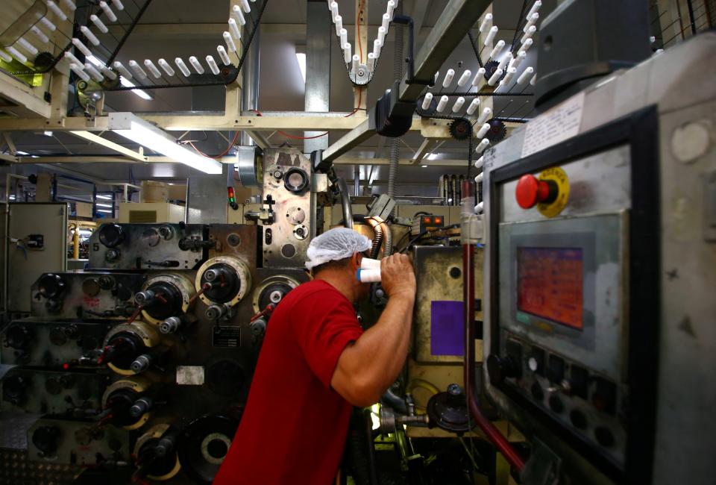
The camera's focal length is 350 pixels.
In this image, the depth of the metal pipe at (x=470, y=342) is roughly 35.9 inches.
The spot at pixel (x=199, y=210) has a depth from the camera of 99.8 inches.
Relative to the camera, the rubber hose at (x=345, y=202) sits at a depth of 68.1 inches.
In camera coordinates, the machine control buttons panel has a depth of 25.8 inches.
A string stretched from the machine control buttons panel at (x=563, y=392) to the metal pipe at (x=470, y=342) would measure 10.7 inches.
